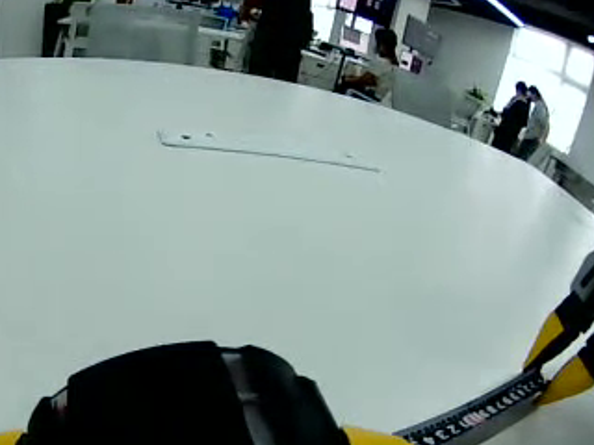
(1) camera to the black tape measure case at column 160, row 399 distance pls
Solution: About 2.7 inches.
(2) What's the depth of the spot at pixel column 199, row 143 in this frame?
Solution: Its depth is about 16.9 inches.
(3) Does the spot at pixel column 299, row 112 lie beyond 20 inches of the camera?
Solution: yes
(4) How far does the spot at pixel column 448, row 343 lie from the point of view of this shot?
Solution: Close to 10.0 inches.
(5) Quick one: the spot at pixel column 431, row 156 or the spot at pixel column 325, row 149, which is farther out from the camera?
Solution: The spot at pixel column 431, row 156, it's more distant.
